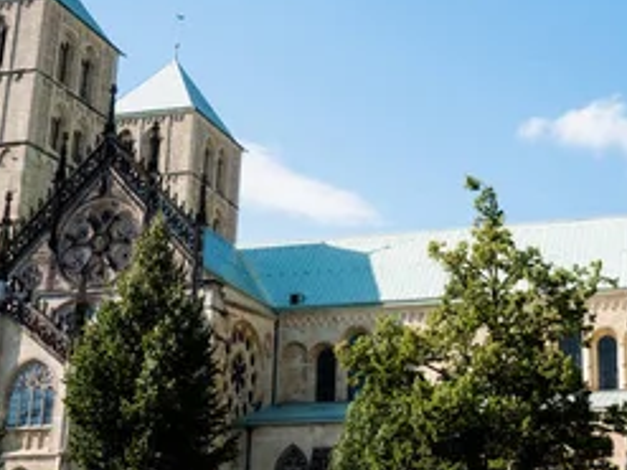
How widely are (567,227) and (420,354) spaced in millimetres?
36711

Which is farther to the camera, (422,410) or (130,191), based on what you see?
(130,191)

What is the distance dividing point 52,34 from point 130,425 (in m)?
48.9

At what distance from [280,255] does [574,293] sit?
136 ft

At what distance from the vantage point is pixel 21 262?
55399 mm

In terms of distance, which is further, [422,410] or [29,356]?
[29,356]

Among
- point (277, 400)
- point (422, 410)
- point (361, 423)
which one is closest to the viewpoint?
point (422, 410)

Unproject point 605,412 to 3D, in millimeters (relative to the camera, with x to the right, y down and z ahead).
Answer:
(7317, 4492, 25383)

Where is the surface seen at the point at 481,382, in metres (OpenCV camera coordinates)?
(3.94, 3.48, 24.17)

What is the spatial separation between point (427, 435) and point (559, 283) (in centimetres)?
492

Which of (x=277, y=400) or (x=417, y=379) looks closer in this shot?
(x=417, y=379)

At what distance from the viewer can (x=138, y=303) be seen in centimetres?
2672

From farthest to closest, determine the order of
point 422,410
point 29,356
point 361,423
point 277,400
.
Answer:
point 277,400
point 29,356
point 361,423
point 422,410

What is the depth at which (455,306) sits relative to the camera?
25761 millimetres

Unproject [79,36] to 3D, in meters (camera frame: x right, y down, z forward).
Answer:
(-15.38, -13.30, 72.55)

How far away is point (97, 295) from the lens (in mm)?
53325

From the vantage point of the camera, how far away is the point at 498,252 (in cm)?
2565

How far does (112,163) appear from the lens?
54.8 meters

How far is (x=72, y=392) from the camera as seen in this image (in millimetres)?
26157

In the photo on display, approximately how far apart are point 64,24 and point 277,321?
2582cm

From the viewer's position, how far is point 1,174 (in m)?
66.1

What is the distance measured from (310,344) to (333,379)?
2.40 metres

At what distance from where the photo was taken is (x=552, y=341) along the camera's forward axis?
25.5 metres
